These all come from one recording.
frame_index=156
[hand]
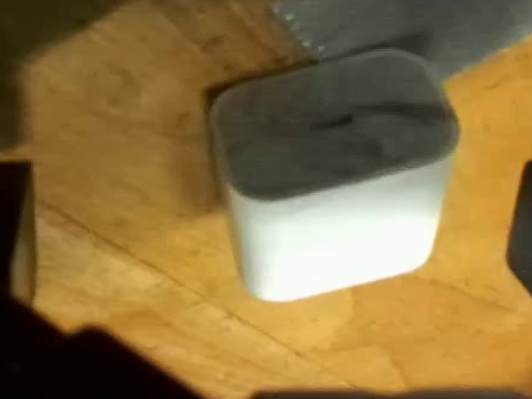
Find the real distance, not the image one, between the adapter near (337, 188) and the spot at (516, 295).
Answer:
Around 148 millimeters
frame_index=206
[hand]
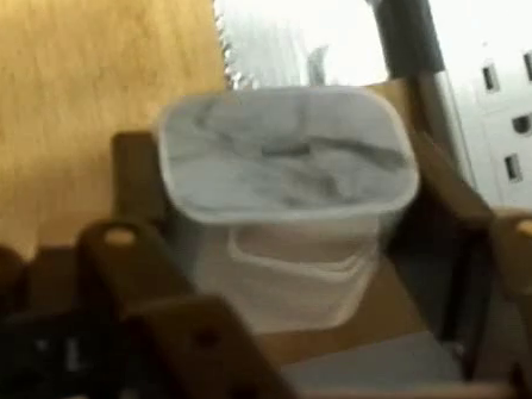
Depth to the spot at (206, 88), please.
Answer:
Around 311 millimeters
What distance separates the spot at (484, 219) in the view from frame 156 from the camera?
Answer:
Around 235 millimeters
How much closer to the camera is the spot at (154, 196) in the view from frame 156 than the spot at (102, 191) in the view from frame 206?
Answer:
122 millimeters
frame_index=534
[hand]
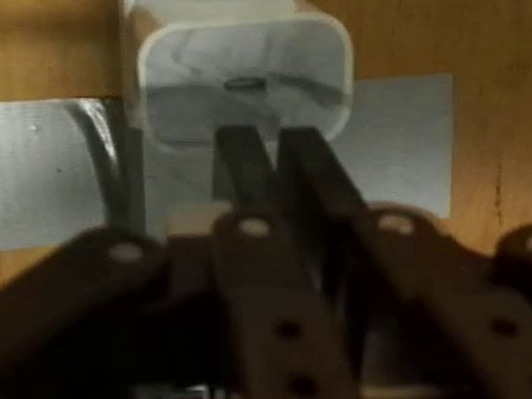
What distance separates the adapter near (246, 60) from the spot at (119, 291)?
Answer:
Around 78 millimeters
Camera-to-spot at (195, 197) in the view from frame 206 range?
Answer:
Around 146 millimeters
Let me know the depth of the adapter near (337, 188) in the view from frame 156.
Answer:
Around 152 millimeters
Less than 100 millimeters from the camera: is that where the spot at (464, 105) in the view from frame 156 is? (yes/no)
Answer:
No
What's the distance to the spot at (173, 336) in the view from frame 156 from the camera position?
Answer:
Around 248 millimeters
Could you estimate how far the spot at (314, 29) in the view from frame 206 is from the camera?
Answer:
Around 311 millimeters
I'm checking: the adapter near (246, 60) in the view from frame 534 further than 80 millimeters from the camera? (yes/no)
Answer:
Yes
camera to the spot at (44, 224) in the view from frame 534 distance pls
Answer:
Around 261 millimeters
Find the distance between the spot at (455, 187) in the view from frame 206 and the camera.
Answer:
Around 150 millimeters
